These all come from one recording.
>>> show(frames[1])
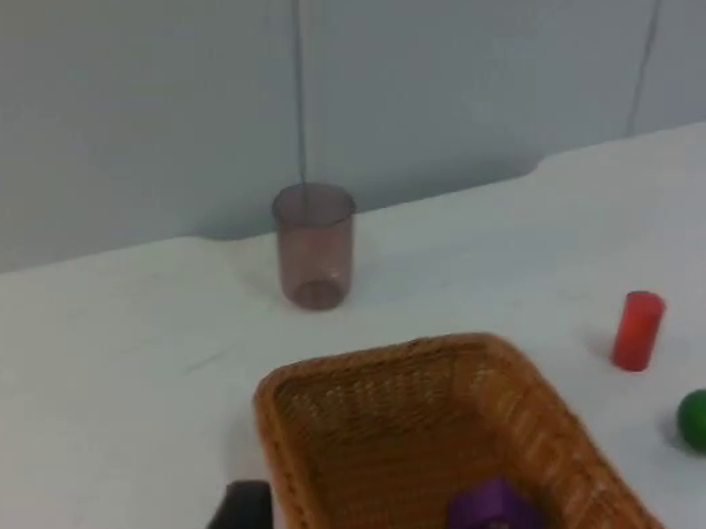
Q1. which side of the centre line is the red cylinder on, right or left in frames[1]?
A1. Right.

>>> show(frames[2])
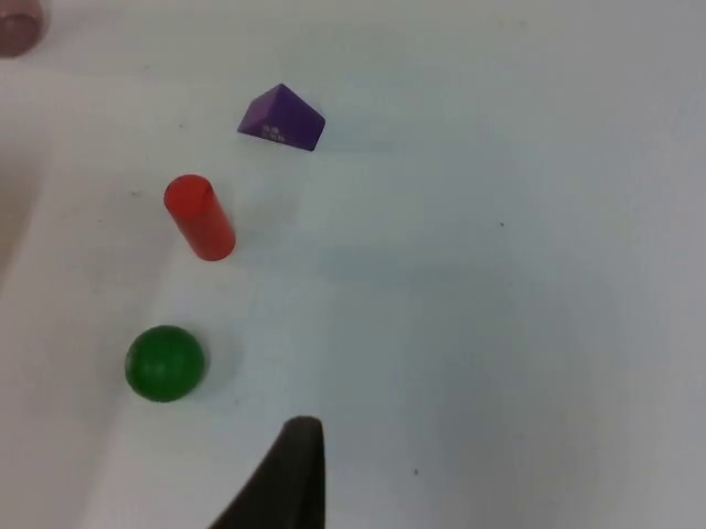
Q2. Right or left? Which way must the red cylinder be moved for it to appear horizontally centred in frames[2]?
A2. Right.

